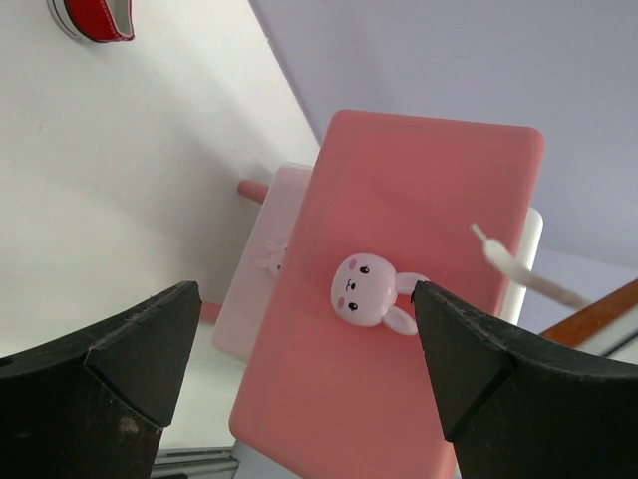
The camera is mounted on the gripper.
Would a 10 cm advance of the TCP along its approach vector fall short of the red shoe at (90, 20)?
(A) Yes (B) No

(A) Yes

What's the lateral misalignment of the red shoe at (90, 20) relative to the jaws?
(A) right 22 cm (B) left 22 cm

(B) left 22 cm

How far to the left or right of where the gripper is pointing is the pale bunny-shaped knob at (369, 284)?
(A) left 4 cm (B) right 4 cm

(B) right 4 cm

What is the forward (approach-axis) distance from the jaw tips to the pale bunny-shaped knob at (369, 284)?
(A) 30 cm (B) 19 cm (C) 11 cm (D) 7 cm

(D) 7 cm

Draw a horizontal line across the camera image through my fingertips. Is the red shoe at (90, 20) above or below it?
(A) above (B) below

(A) above

